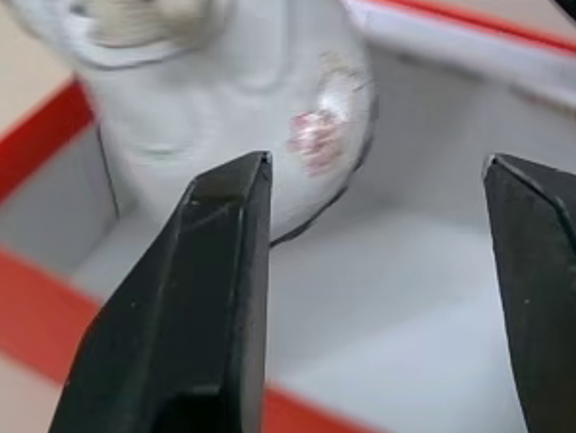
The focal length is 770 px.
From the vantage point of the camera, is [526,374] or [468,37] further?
[468,37]

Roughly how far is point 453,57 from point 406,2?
4.1cm

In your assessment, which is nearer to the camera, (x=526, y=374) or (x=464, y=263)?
(x=526, y=374)

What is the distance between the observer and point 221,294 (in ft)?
0.230

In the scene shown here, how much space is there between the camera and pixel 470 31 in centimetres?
29.5

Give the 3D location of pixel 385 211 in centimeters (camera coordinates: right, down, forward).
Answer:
(4.3, -0.3, 33.3)

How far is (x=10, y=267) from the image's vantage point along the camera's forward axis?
235 millimetres

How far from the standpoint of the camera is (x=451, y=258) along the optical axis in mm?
317

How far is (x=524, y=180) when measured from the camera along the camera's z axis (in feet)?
0.294

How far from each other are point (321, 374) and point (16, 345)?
112mm

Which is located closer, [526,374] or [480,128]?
[526,374]

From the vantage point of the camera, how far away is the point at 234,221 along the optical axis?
78 millimetres

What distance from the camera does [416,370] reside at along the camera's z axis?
0.946 feet

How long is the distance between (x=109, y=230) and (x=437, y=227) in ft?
0.458

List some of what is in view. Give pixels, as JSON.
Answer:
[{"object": "sneaker", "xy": [223, 47]}]

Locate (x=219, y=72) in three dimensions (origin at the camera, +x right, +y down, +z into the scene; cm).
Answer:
(-1.7, -3.6, 18.5)

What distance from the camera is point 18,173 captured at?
27.4 centimetres

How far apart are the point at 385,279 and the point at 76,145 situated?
0.438ft
